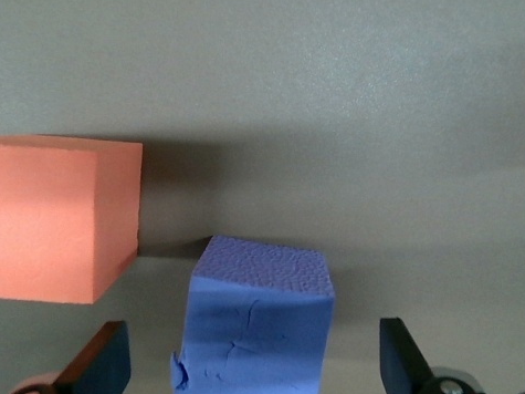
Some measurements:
distance, fingertips to the orange cube at x=38, y=216:
9.3cm
alignment offset from the gripper axis to the purple cube at x=254, y=334:
left by 0.0cm and down by 0.7cm
